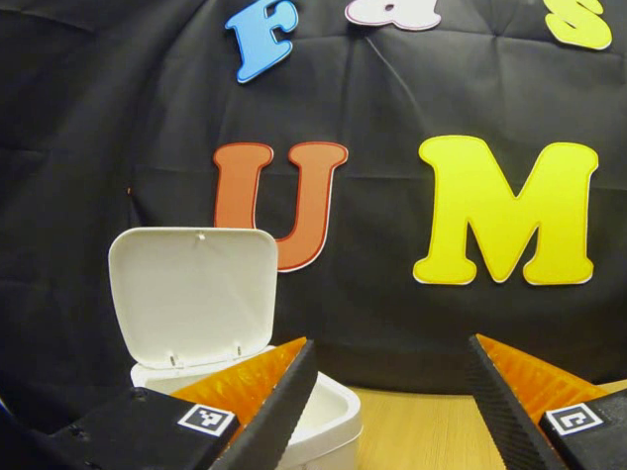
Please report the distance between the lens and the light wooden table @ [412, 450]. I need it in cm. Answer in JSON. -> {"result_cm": 43}
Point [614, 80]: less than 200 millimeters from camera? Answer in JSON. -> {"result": false}
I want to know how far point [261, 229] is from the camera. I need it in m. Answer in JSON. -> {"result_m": 0.65}
